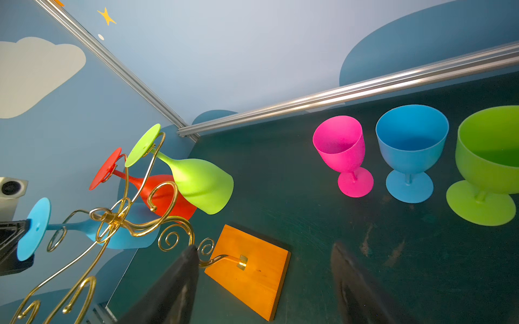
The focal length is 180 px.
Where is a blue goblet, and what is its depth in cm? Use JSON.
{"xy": [411, 130], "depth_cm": 30.3}
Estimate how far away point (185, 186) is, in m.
0.318
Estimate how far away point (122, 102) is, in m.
0.765
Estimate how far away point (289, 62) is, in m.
0.534
